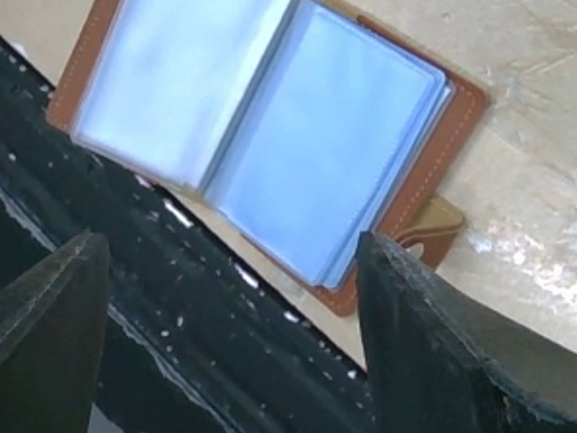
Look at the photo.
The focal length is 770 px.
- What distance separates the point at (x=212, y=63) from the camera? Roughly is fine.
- The camera is 30 cm from the point at (x=212, y=63).
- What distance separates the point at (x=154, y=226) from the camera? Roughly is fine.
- The camera is 34 cm from the point at (x=154, y=226).
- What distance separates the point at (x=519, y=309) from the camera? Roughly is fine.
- The camera is 28 cm from the point at (x=519, y=309).
